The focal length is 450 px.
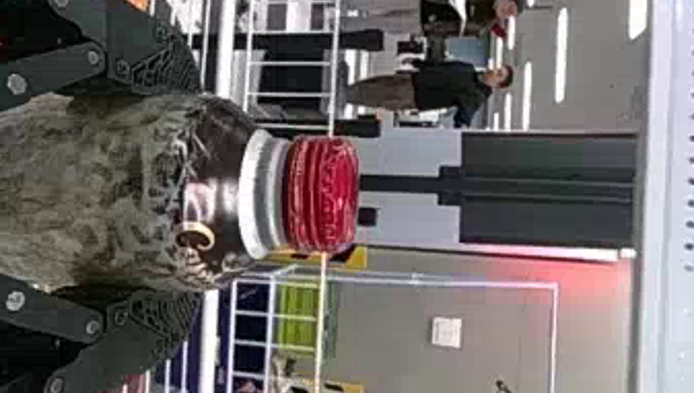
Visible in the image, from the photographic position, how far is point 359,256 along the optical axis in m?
2.026

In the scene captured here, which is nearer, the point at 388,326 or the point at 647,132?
the point at 647,132

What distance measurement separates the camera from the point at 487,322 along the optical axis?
1.855 meters

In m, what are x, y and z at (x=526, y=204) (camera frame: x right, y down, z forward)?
(0.494, 0.023, 1.209)

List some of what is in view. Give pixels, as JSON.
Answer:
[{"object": "red-capped bottle", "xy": [101, 194]}]

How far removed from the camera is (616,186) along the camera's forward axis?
115.1cm

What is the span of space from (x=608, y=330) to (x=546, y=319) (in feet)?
0.931

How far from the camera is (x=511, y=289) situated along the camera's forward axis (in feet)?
6.053

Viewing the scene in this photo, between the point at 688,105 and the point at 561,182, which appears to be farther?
the point at 561,182

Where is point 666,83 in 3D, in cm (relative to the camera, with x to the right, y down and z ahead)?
(23.6, -8.4, 31.7)

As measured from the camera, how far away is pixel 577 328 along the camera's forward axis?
6.078 ft

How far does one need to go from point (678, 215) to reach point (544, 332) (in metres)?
1.684

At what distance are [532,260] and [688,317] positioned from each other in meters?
1.682

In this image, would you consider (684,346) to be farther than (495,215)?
No

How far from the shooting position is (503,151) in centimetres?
125.0

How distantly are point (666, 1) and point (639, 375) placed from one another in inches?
10.95

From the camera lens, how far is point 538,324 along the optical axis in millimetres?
1811

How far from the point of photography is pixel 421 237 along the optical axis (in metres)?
1.867
